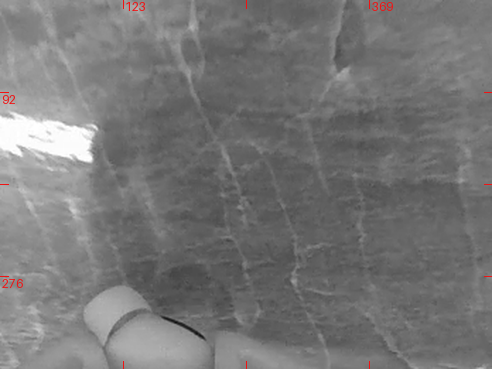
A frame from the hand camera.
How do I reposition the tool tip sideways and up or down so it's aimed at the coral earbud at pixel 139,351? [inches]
Left: 0.2 inches / up: 0.3 inches.
